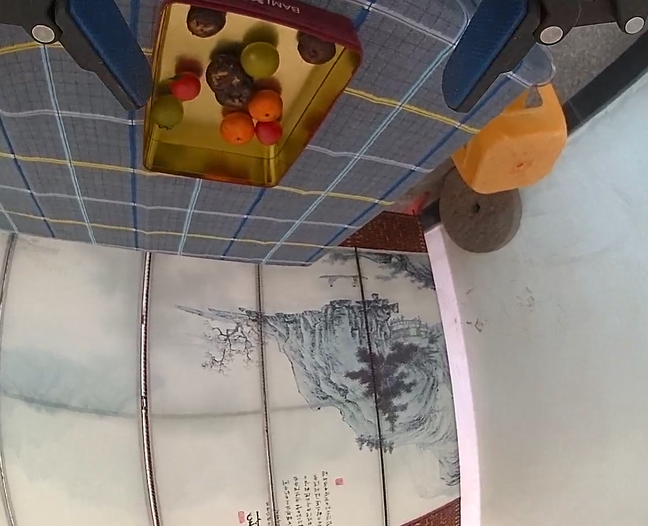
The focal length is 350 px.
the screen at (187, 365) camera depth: 1.038 metres
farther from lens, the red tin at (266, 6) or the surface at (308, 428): The surface at (308, 428)
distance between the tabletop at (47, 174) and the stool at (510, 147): 0.994 metres
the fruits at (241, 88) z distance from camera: 0.307 metres
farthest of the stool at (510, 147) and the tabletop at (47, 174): The stool
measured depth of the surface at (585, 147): 1.147 metres
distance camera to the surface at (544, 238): 1.357 metres
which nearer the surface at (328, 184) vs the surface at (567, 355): The surface at (328, 184)
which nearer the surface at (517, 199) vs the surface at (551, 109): The surface at (551, 109)
